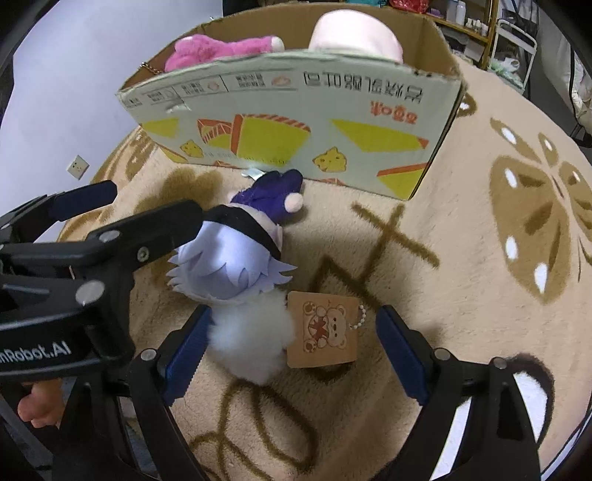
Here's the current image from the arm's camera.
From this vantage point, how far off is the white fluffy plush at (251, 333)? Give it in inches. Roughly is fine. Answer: ~4 inches
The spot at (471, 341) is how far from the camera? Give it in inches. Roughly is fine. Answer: ~4 inches
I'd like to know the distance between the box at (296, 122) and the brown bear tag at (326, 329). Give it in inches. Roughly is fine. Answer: ~5 inches
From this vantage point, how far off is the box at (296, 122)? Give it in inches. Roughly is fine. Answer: ~5 inches
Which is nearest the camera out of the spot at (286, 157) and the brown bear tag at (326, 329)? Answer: the brown bear tag at (326, 329)
